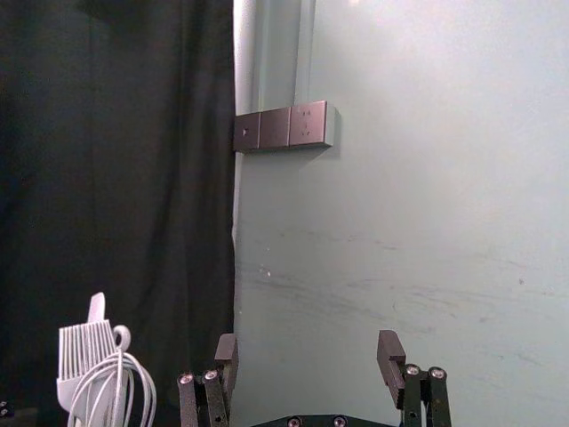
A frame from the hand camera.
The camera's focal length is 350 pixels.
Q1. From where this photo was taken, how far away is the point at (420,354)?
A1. Approximately 617 millimetres.

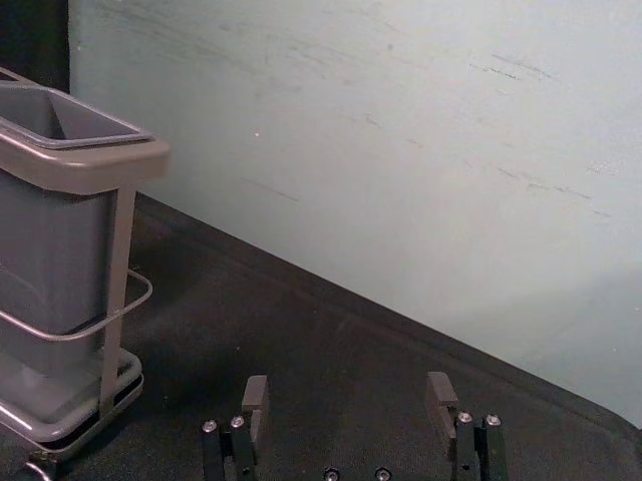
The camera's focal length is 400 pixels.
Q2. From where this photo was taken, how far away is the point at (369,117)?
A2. Approximately 654 millimetres.

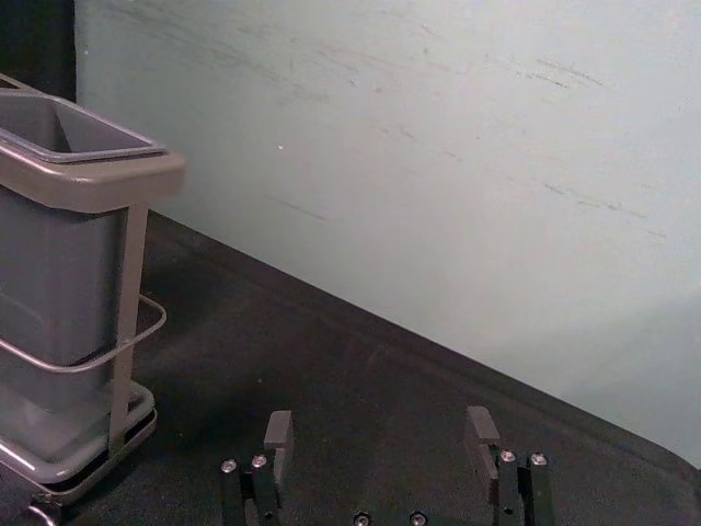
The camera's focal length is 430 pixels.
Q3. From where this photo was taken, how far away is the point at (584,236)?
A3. Approximately 631 millimetres.

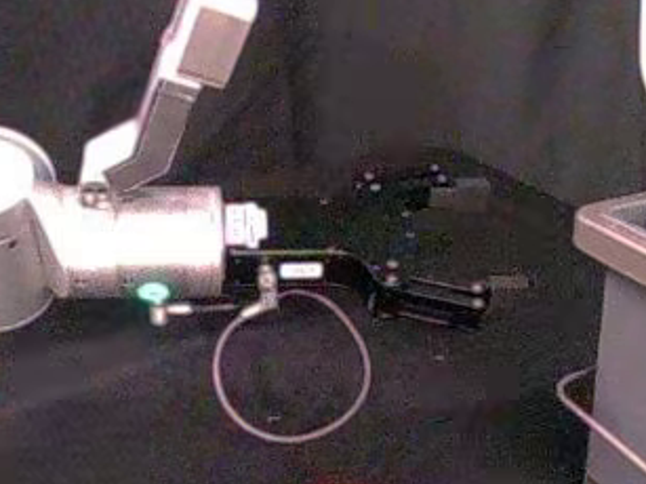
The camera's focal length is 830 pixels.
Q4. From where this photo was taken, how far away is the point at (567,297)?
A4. Approximately 564 millimetres.

